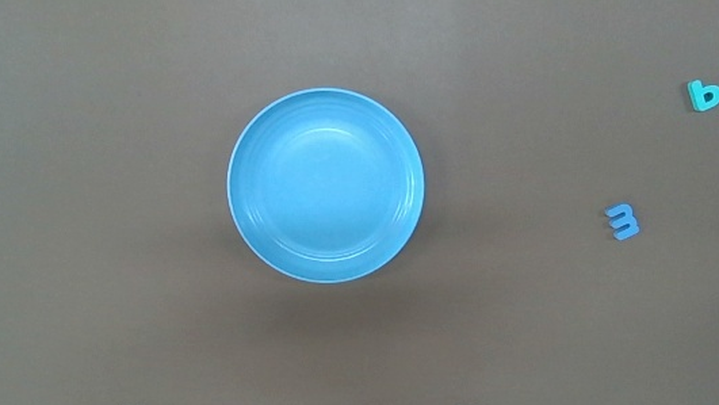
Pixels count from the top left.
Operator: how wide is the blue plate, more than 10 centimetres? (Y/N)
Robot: Y
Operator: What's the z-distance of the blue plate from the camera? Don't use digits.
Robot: fifty-four centimetres
